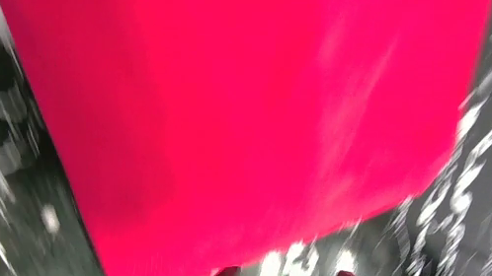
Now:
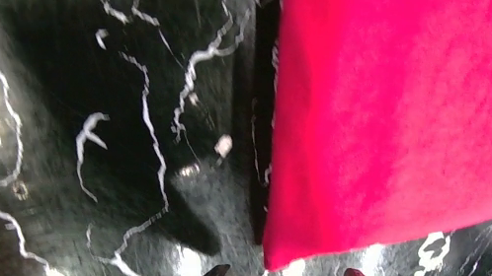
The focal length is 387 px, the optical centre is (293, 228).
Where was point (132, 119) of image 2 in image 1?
out of view
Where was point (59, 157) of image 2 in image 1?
out of view
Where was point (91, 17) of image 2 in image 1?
out of view
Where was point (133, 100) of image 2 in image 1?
out of view
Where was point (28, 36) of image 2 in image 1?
out of view
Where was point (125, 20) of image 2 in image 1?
out of view
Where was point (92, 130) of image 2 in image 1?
out of view
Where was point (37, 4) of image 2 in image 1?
out of view
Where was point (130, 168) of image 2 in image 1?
out of view
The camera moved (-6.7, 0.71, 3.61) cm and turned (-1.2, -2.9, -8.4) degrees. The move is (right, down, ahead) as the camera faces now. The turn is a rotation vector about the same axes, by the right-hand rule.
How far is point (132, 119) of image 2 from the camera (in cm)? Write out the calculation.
Match in image 1: out of view, so can't triangulate
Depth: about 10.8 cm
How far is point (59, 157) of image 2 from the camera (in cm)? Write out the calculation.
Match in image 1: out of view, so can't triangulate
Depth: about 10.6 cm
